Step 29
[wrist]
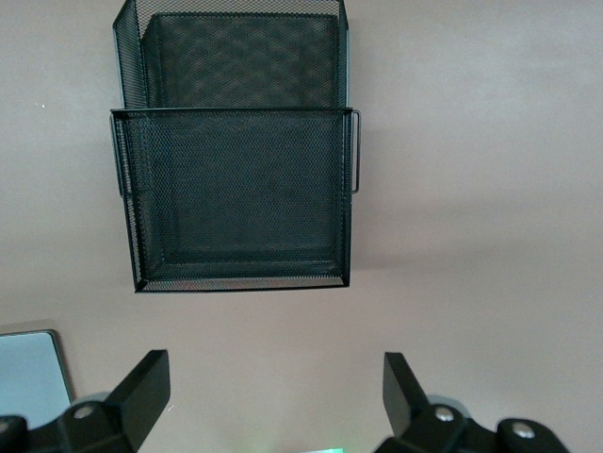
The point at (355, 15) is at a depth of 49.3cm.
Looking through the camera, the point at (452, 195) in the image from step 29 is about 55.9cm away.
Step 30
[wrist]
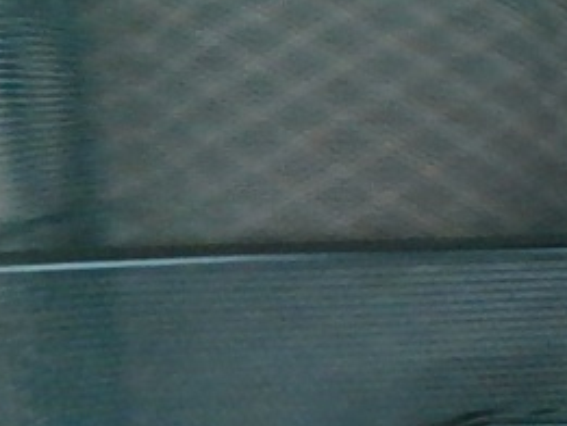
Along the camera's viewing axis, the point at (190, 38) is 35.9cm out.
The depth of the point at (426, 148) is 35.7cm.
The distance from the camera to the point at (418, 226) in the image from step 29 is 56.7cm.
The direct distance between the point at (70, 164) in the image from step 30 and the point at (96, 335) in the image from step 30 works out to 7.0cm.
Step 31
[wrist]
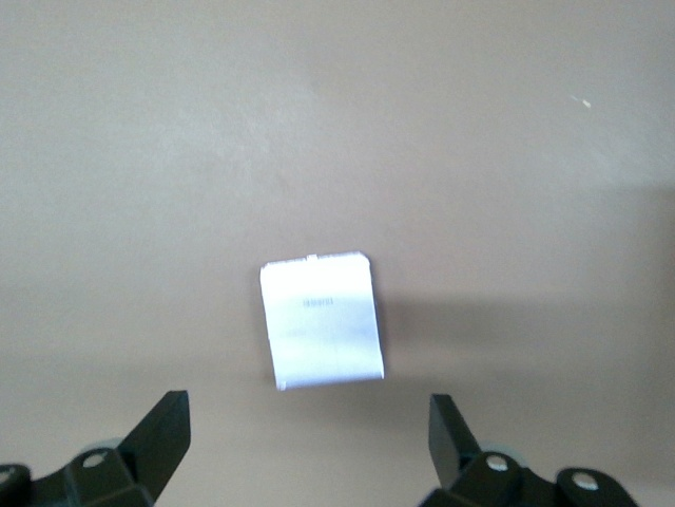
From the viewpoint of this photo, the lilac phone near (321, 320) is 27.3cm away.
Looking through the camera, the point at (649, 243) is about 28.6cm away.
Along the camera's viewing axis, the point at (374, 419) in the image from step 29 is 64.6cm out.
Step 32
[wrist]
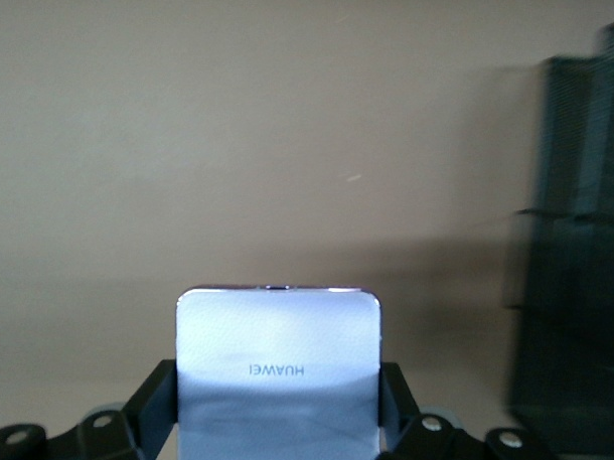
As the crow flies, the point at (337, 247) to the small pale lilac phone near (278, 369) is 21.8cm.
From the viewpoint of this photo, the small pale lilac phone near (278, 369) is 13.6cm away.
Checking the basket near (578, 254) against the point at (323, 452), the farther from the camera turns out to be the basket near (578, 254).
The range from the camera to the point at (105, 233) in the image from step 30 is 37.3cm.
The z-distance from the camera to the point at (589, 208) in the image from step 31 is 28.4cm.
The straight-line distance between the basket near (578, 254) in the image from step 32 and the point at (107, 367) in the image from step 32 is 40.5cm.
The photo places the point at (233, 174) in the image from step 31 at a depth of 27.9cm.
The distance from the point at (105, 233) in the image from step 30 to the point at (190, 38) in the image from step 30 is 8.9cm.
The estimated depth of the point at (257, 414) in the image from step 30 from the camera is 36.4cm.
